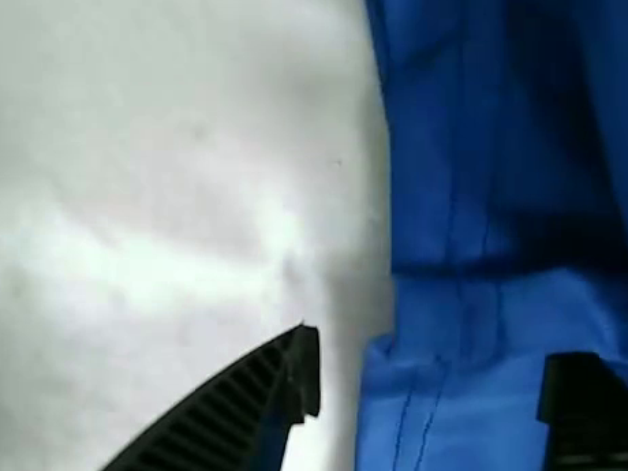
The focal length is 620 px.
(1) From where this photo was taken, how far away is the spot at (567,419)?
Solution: about 0.096 m
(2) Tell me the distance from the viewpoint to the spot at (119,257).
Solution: about 0.140 m
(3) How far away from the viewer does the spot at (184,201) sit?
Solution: about 0.132 m
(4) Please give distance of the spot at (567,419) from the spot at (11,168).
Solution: about 0.115 m
